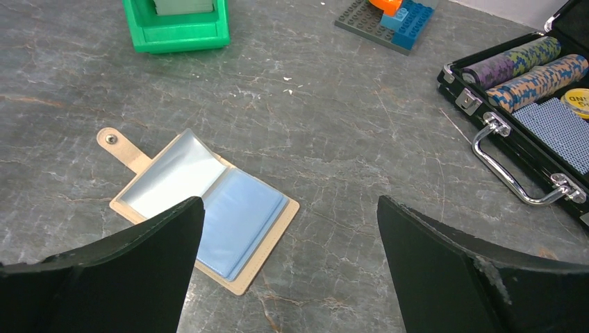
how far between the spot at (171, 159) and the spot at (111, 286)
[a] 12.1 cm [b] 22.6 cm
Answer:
[b] 22.6 cm
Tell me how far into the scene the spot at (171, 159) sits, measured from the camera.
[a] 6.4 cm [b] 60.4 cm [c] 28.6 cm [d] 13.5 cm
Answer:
[c] 28.6 cm
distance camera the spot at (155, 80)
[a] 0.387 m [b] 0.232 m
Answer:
[a] 0.387 m
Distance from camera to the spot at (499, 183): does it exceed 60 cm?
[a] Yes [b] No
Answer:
[b] No
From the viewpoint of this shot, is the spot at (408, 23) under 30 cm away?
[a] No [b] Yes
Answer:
[a] No
